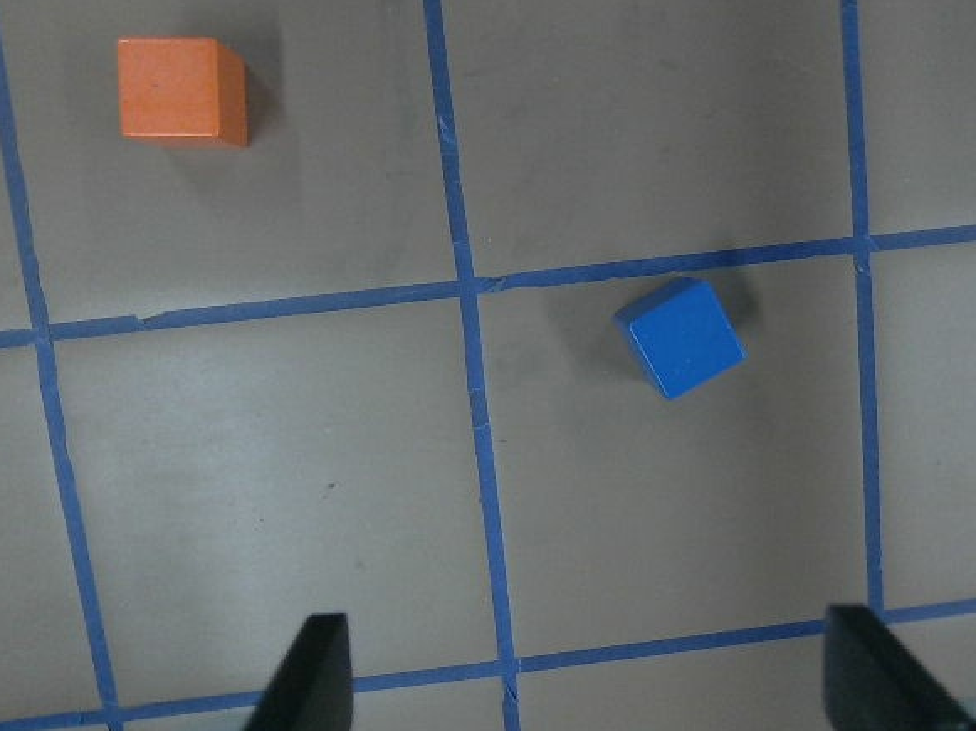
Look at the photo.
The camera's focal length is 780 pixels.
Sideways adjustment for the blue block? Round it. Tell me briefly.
Maybe 7 centimetres to the right.
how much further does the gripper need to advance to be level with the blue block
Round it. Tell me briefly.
Roughly 26 centimetres ahead of the tips.
